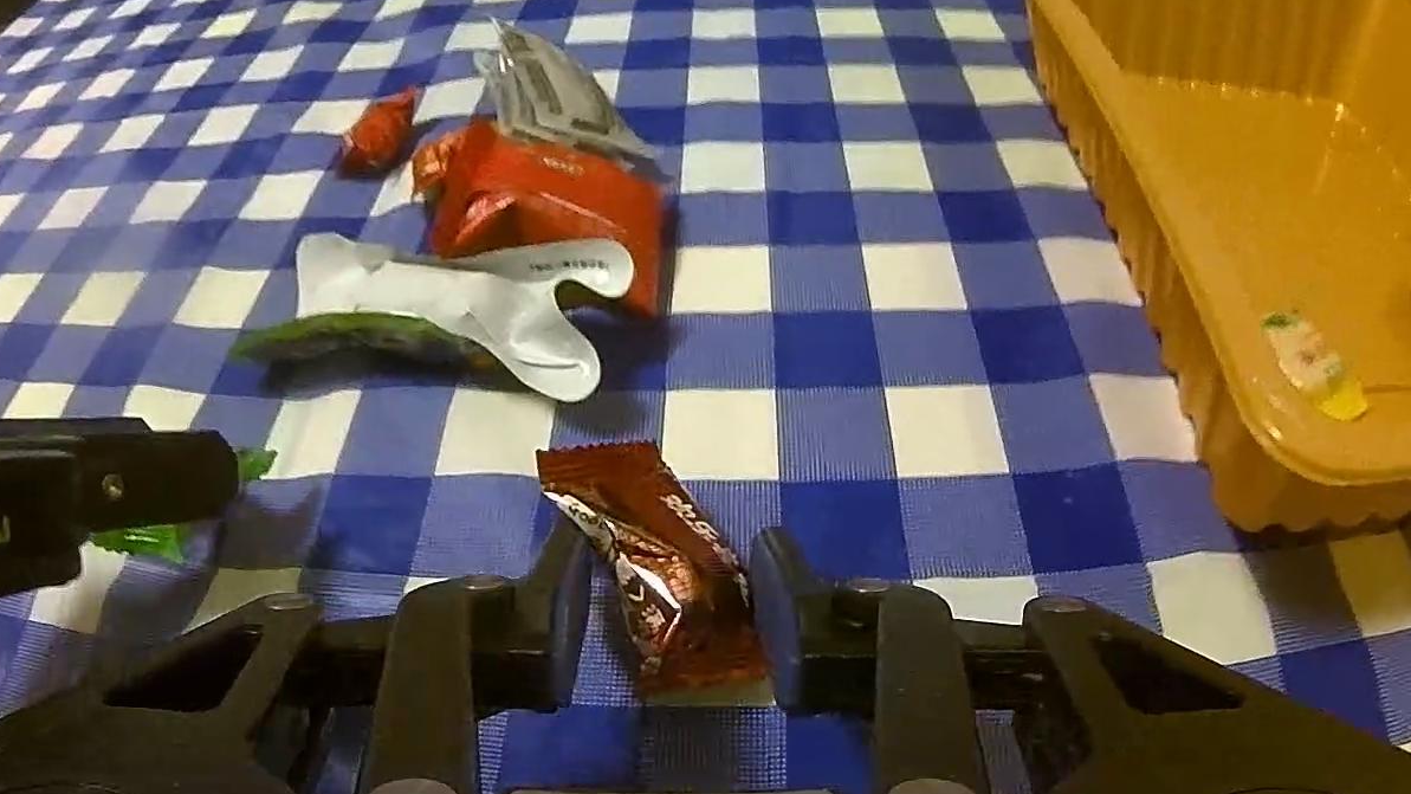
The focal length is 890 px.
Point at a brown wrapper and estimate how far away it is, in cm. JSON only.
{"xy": [683, 586], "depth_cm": 13.4}
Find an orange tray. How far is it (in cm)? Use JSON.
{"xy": [1287, 136], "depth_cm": 29.2}
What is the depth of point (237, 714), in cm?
6.4
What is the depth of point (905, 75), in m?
0.333
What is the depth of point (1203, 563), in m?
0.172
